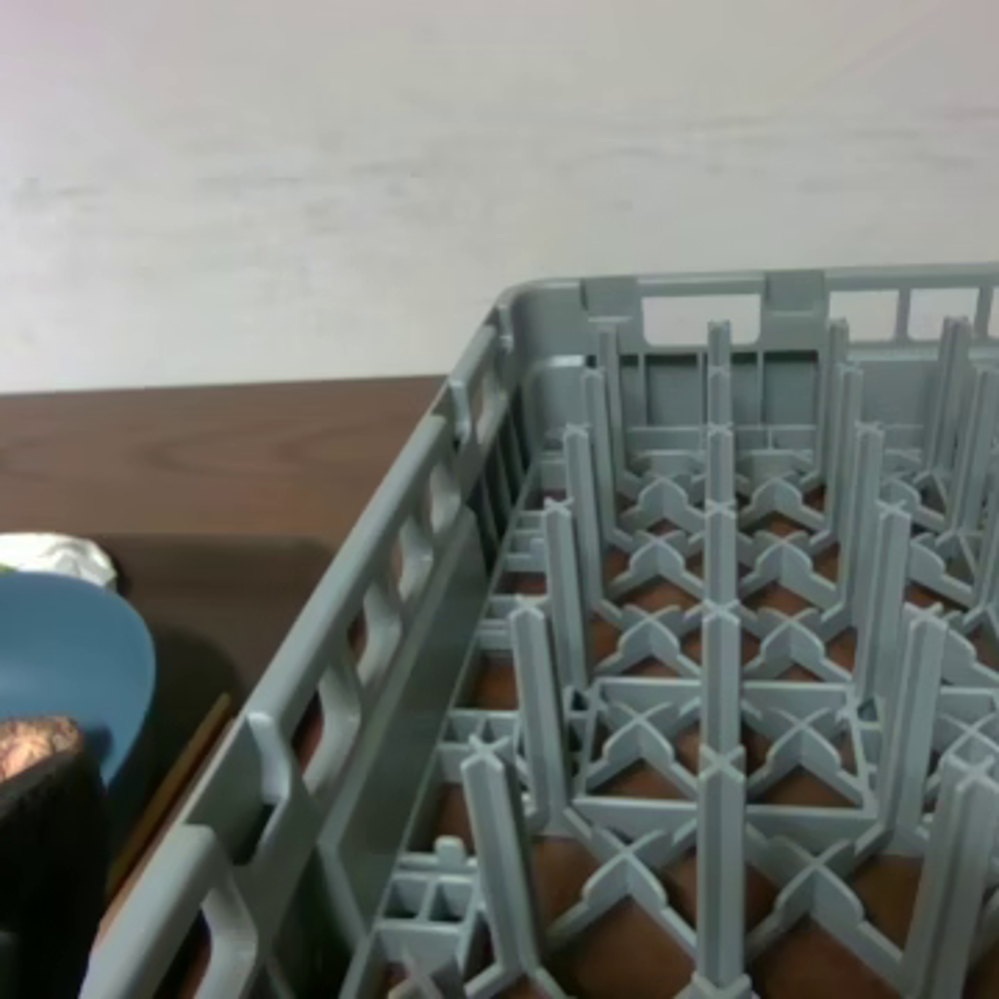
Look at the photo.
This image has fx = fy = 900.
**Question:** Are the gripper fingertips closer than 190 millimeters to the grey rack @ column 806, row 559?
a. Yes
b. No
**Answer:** b. No

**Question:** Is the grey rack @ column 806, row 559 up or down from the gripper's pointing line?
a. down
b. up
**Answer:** a. down

